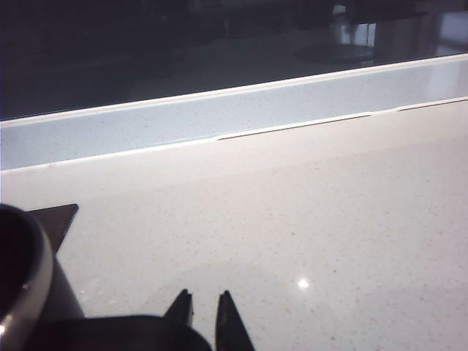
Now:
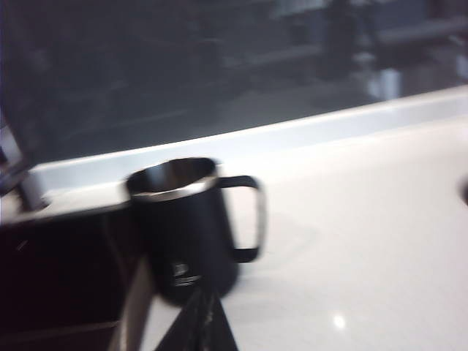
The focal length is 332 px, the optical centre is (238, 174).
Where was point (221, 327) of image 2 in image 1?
on the gripper
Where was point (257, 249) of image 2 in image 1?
out of view
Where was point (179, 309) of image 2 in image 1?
on the gripper
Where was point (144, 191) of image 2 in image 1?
out of view
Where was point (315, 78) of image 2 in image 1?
[315, 12]
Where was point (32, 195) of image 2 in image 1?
out of view
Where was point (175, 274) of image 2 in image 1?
out of view
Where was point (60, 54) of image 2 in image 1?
out of view
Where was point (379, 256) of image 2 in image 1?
out of view
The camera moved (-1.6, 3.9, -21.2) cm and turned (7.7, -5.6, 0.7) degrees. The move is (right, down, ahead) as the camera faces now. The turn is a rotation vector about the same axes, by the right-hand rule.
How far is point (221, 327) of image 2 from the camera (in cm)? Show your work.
Same point in image 1: it moves with the camera, so can't triangulate
Estimated depth ≈ 8.1 cm
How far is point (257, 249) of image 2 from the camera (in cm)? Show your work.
Same point in image 1: out of view, so can't triangulate
Estimated depth ≈ 29.0 cm
